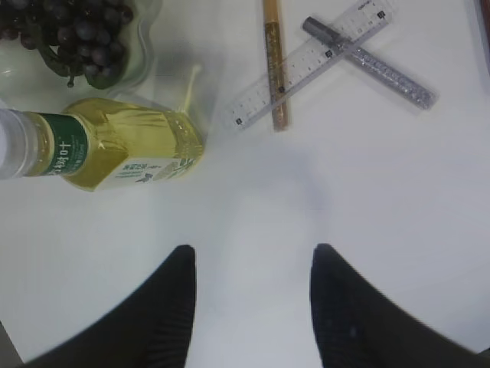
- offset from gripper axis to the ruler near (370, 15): Right 99 mm, up 80 mm
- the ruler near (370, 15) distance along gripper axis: 239 mm
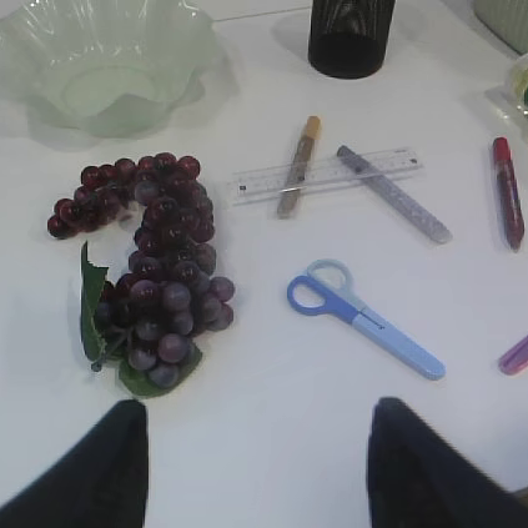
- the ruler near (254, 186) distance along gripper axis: 417 mm
